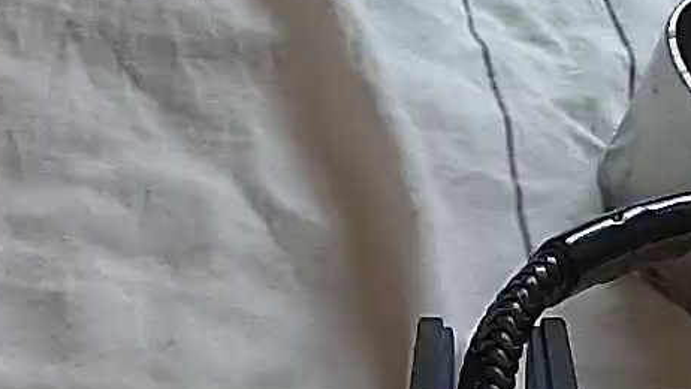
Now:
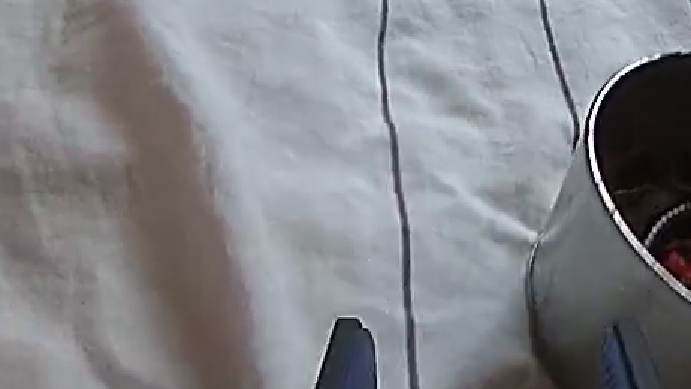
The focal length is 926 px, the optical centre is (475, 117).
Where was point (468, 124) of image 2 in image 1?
[541, 50]
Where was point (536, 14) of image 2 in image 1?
out of view
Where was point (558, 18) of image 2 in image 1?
out of view
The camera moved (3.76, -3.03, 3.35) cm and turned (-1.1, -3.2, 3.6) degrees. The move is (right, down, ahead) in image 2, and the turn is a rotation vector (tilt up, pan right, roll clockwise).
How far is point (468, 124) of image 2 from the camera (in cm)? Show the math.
Same point in image 1: (541, 50)
Lens distortion: small
With the camera's turn undone = (541, 50) rotated by (1.1, 3.2, -3.6) degrees = (588, 26)
Shift in x = 588 - 468 = 120 px
Pixels from centre = 588 - 475 = 113 px
Depth = (focal length · move right - pixels from centre · move ahead) / shift = (926 · 3.76 - 113 · 3.35) / 120 = (3481.76 - 378.55) / 120 = 3103.21 / 120 = 25.9 cm
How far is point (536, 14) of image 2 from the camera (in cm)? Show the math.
Same point in image 1: out of view, so can't triangulate
Depth by eye ≈ 29.8 cm
